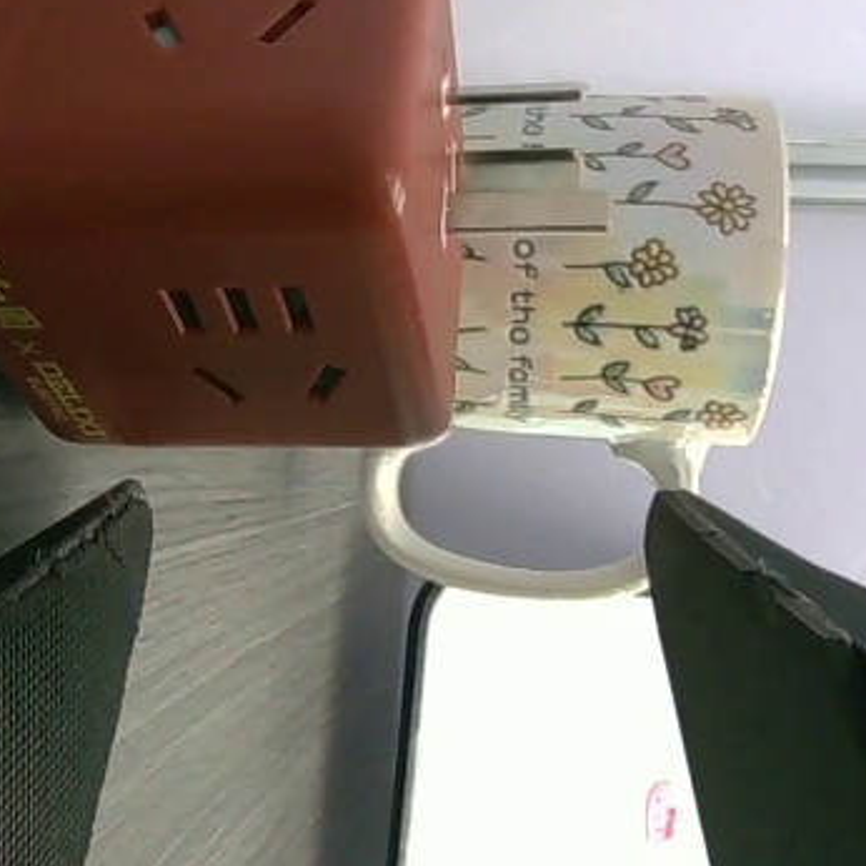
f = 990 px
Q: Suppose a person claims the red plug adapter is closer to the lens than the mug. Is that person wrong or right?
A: Right.
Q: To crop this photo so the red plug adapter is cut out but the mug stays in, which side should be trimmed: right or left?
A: Left.
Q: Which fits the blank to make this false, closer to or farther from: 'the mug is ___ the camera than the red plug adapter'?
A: Closer to.
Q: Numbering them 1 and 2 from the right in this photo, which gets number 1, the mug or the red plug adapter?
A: The mug.
